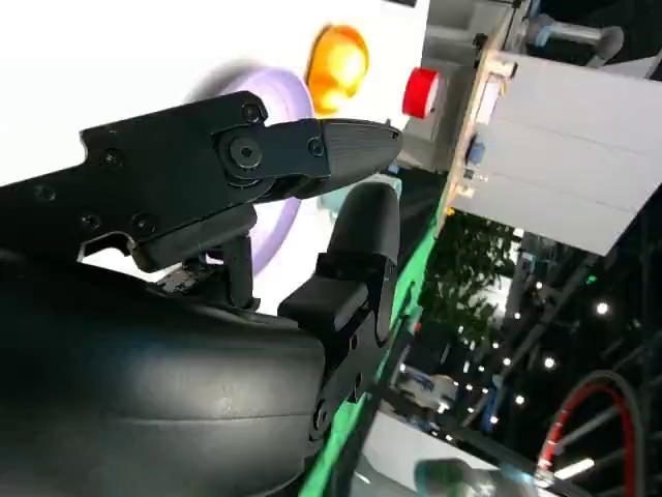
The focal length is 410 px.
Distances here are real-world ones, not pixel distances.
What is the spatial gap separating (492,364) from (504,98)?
3443 millimetres

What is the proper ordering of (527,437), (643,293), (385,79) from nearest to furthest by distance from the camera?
(385,79)
(643,293)
(527,437)

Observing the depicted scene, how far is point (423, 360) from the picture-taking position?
3.589m

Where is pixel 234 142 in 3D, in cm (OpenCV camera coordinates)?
(-1.9, -2.1, 7.8)

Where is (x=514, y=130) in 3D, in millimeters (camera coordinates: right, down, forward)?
(999, -662, 2198)

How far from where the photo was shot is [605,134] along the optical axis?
2.017 metres

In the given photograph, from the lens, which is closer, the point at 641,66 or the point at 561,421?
the point at 641,66

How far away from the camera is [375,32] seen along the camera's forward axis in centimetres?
54.0

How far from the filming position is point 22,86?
175 millimetres

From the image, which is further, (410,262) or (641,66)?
(641,66)

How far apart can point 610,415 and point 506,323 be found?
1.326m

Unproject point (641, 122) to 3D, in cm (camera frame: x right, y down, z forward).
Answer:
(148.7, -62.2, 192.2)

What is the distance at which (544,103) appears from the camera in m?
2.046

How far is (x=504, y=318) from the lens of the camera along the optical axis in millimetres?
4609

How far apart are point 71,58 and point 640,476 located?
13.786 feet

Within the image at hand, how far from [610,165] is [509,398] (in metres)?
3.346

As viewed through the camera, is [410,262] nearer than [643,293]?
Yes

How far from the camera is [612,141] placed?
79.67 inches

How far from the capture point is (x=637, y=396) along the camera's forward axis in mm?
3313

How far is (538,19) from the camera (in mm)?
2174

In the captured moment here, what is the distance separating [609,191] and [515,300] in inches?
102.47

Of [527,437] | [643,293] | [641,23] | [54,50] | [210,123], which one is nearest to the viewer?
[210,123]

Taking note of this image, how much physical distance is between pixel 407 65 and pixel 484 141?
5.748 ft
